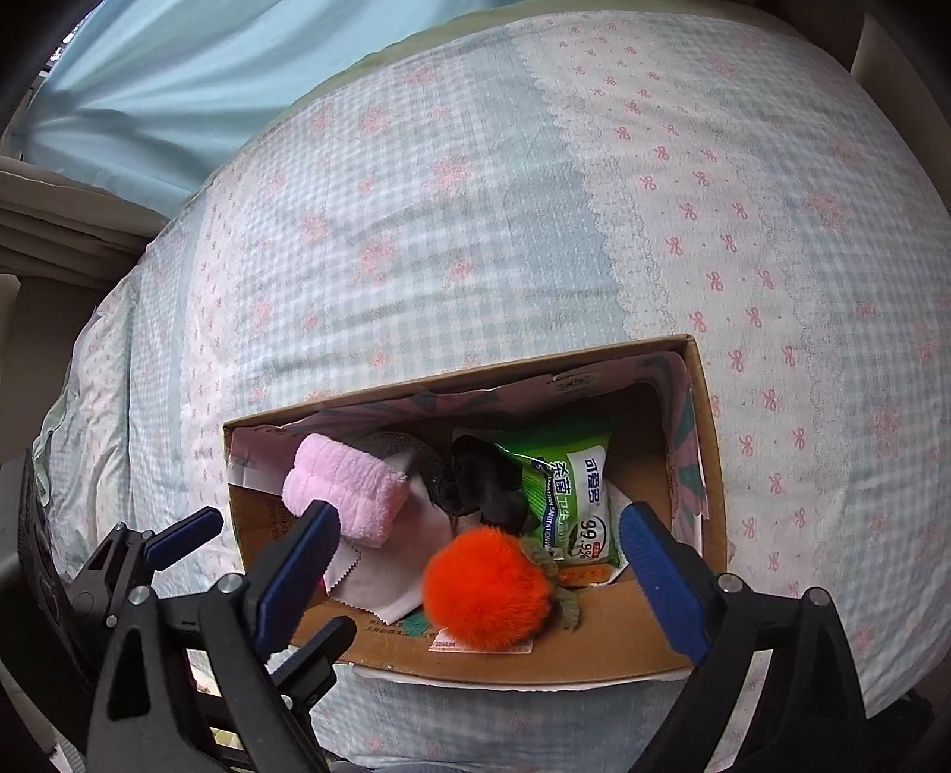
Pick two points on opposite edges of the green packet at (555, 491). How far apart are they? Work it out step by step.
Physical size ≈ 8.6 cm
Edge pixels: (551, 422), (560, 560)
Apparent size = √((560 − 551)² + (560 − 422)²) = 138 px
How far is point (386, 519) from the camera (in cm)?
19.7
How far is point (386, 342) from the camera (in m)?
0.303
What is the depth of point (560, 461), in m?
0.203
